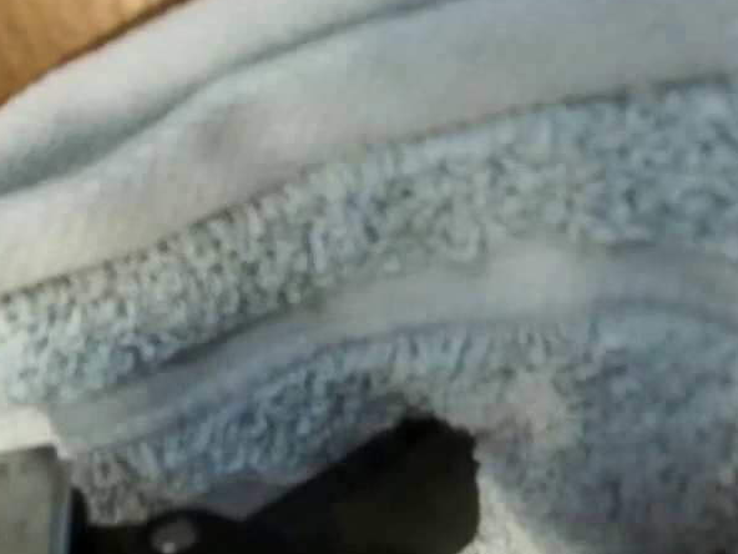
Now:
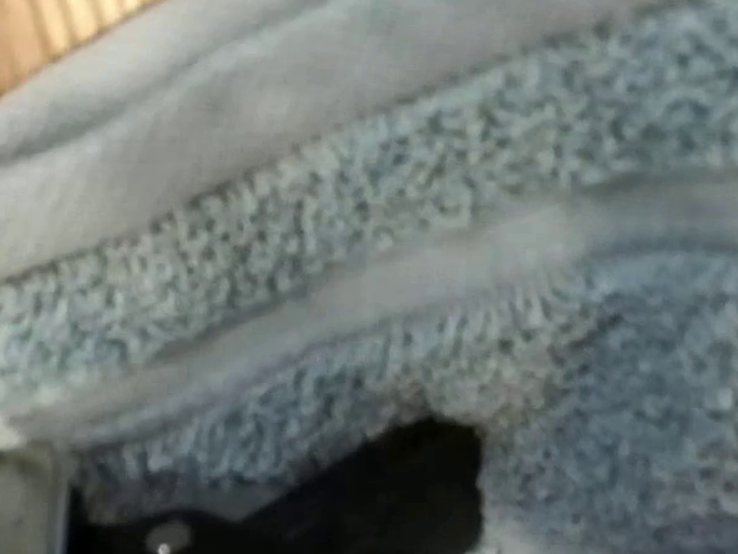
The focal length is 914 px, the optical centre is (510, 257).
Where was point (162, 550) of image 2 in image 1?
on the gripper
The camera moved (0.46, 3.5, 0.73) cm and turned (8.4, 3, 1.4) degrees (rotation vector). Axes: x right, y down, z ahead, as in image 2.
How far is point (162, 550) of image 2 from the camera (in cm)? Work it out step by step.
Match in image 1: it moves with the camera, so can't triangulate
Depth: about 9.1 cm
